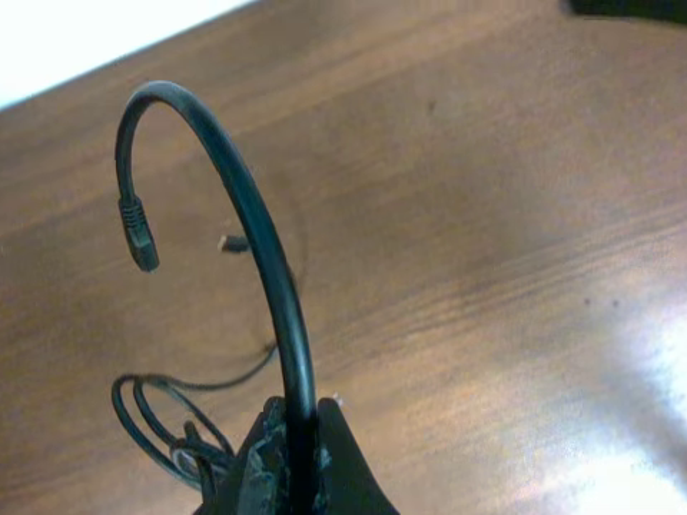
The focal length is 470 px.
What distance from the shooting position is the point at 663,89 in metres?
0.503

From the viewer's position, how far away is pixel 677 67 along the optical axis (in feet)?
1.660

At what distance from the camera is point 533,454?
449mm

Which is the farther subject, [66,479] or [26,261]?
[26,261]

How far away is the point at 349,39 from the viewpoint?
1.706ft

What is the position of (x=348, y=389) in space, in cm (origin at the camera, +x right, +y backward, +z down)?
(0.4, -46.0, 13.0)

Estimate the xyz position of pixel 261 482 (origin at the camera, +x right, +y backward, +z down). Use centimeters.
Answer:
(-1.1, -6.1, 3.0)

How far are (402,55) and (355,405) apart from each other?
376 mm

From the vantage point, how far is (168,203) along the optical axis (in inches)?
19.44

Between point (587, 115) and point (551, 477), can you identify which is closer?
point (551, 477)

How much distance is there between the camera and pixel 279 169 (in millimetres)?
497

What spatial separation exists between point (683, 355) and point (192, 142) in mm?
539

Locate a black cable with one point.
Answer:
[266, 245]

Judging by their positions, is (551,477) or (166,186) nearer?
(551,477)

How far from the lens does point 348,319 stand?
47.1 cm

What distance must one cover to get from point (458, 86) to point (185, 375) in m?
0.419

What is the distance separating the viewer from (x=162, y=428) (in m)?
0.456

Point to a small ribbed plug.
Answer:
(139, 235)

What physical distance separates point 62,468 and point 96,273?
0.662ft
